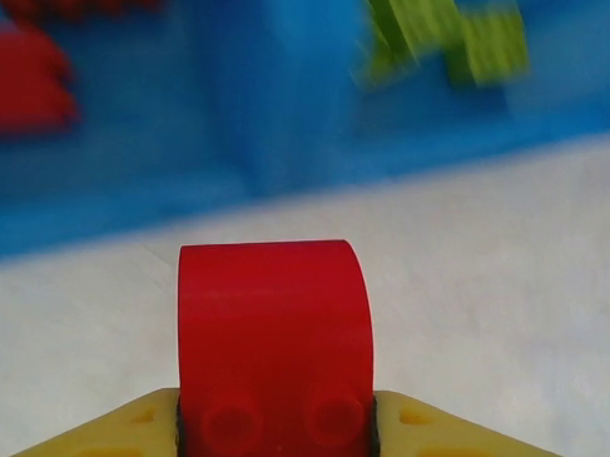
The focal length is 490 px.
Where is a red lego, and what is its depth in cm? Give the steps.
Position in the image: (277, 346)
Endpoints: (180, 389), (370, 386)
Apparent size = sqrt((370 - 180)^2 + (389 - 386)^2) = 190 px
True size: about 3.1 cm
Depth = focal length * true size / apparent size = 490 * 3.1 / 190 = 8.0 cm
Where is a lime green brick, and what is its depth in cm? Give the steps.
Position in the image: (491, 55)
Endpoints: (448, 53), (526, 43)
Apparent size = sqrt((526 - 448)^2 + (53 - 43)^2) = 79 px
True size: about 3.7 cm
Depth = focal length * true size / apparent size = 490 * 3.7 / 79 = 22.9 cm
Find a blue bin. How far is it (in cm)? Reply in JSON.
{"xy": [263, 97], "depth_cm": 14.2}
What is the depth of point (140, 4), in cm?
20.2
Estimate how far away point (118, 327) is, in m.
0.211
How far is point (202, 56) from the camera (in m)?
0.214
